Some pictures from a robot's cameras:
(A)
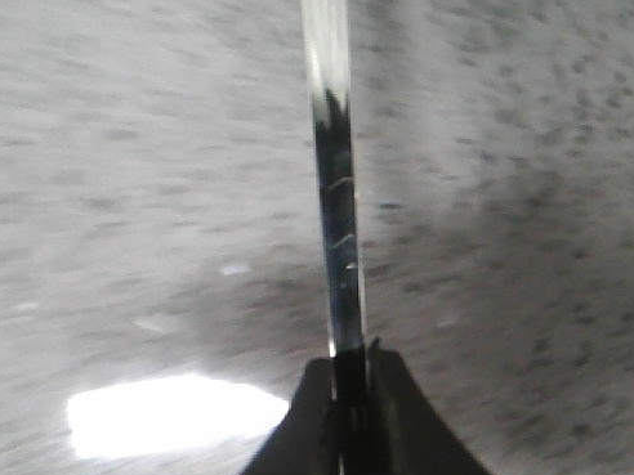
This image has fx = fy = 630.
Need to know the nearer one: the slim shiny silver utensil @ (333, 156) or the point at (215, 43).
slim shiny silver utensil @ (333, 156)

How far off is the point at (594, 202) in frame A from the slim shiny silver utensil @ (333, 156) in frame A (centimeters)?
7.0

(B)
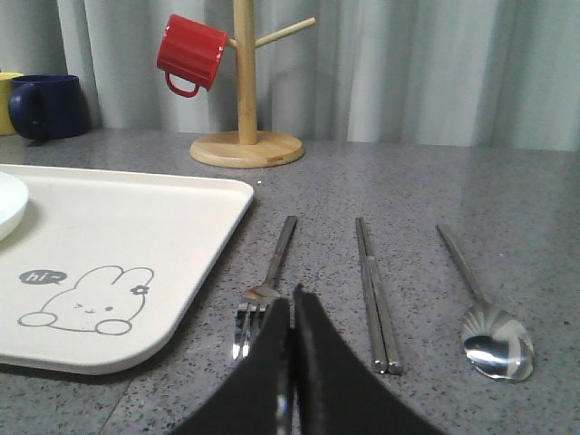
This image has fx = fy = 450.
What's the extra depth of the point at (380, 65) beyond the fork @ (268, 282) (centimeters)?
30.8

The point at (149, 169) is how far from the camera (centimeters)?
52.0

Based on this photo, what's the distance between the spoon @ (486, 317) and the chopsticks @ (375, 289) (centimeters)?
6.7

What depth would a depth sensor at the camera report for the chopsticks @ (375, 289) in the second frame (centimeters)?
29.4

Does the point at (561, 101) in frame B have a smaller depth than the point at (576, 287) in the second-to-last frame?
no

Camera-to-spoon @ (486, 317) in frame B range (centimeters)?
26.5

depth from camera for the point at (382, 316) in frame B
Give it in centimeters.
27.0

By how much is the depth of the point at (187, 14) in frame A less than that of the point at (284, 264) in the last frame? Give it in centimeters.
18.4

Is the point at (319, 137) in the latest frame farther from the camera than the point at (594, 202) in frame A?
yes

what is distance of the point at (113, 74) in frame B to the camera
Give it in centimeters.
67.6

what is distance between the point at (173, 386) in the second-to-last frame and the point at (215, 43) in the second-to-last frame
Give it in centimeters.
8.0

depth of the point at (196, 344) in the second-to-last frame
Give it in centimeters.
15.1

